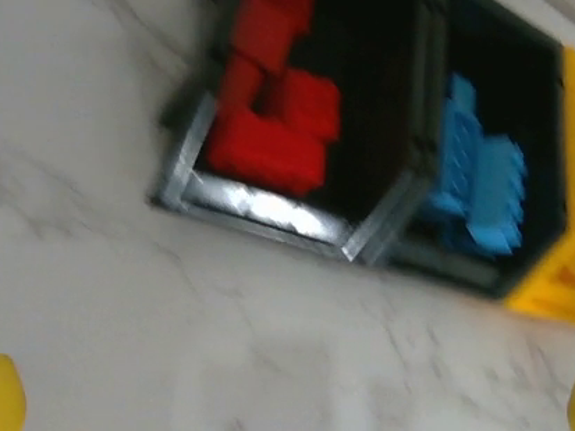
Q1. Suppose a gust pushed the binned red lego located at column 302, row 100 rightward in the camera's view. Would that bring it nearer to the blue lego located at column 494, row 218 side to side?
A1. Yes.

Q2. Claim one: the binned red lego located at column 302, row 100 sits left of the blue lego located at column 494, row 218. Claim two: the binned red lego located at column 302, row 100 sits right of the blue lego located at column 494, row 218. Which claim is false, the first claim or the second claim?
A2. The second claim.

